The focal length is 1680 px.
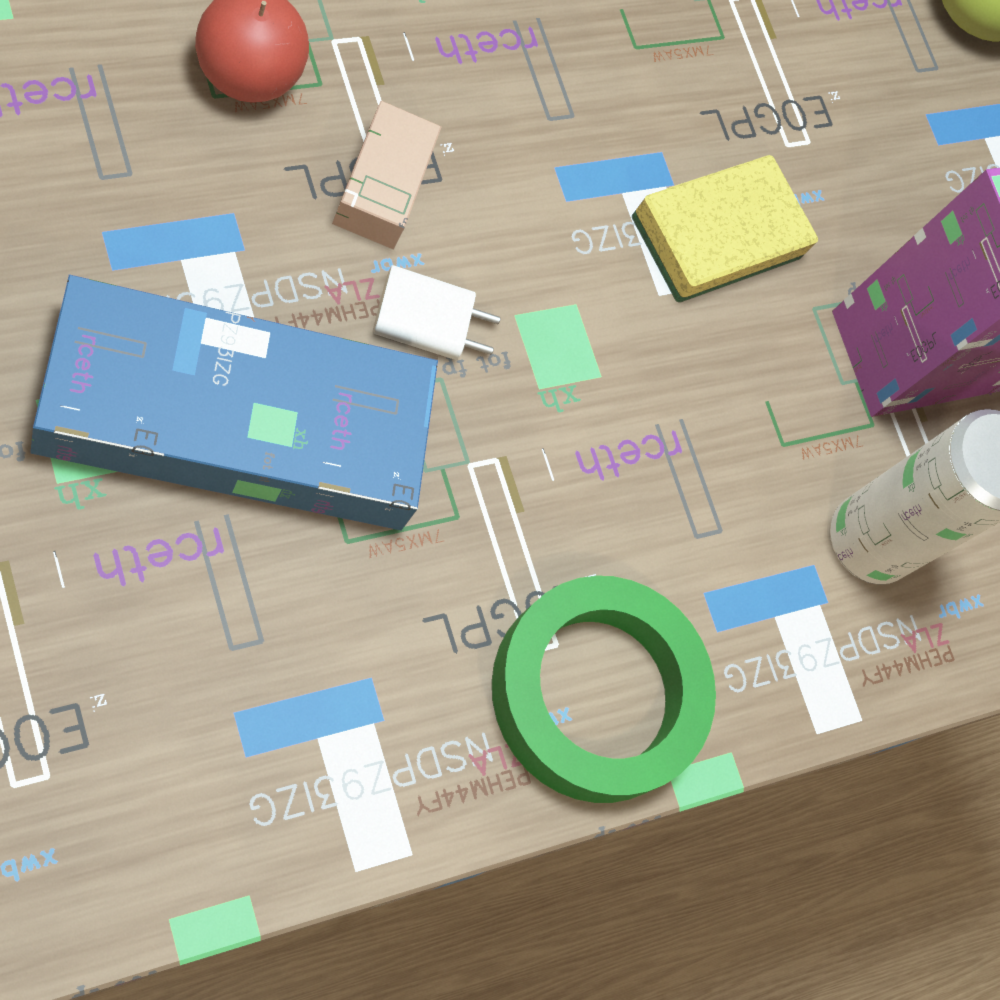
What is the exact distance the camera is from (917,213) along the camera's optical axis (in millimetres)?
1026

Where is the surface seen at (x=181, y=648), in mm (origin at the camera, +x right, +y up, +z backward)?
(-153, -71, -806)

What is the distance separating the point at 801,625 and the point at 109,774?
37.2 centimetres

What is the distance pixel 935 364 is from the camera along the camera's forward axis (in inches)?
35.45

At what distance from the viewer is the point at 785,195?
3.183 feet

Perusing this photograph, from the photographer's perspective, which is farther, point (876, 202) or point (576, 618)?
point (876, 202)

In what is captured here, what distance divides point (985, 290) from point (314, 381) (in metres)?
0.342

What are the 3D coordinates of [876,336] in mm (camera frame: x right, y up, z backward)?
(212, 92, -945)

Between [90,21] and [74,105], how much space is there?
0.175ft

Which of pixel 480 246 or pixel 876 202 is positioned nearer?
pixel 480 246

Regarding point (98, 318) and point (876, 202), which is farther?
point (876, 202)

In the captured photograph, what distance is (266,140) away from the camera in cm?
91.1

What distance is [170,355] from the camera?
81.5cm

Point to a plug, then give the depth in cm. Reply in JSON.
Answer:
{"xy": [428, 314], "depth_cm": 88.8}

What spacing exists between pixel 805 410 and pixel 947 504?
146mm

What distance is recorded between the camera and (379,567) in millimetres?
849

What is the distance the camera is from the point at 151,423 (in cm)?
80.1

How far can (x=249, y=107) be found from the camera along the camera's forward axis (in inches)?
36.00
